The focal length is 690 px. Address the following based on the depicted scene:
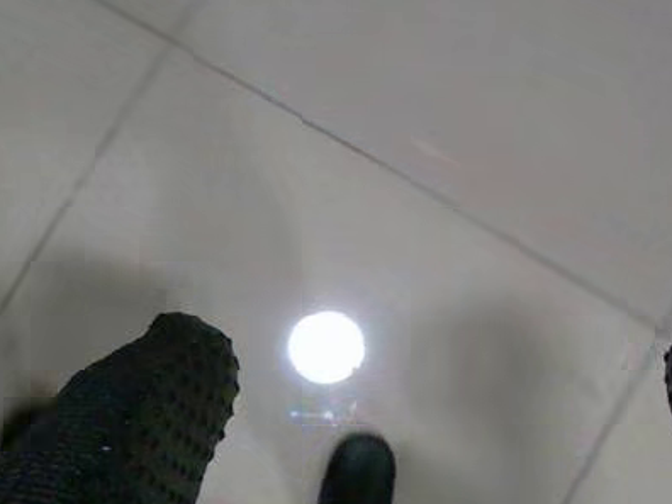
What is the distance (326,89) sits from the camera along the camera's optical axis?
0.684 metres

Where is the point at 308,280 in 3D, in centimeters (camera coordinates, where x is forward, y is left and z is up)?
(66.2, 2.6, -2.9)

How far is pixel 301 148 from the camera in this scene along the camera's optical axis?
0.679 meters

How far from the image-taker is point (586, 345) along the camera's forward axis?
0.627 m

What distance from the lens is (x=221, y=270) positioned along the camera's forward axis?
2.218ft

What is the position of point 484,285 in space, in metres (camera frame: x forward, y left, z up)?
(0.643, -0.141, -0.033)

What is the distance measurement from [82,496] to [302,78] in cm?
65.0

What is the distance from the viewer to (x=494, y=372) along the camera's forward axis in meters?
0.633

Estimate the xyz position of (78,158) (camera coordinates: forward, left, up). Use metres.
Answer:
(0.701, 0.247, 0.089)

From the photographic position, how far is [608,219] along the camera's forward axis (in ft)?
2.093

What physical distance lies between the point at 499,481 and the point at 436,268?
0.682 feet

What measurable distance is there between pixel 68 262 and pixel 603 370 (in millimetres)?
519

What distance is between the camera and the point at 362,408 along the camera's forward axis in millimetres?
643

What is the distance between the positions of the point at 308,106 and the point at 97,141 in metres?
0.208

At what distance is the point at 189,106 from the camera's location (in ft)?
2.287

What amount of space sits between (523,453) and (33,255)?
50.4 cm

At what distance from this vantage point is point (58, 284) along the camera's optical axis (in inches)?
26.97

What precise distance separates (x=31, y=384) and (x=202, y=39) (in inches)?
14.57
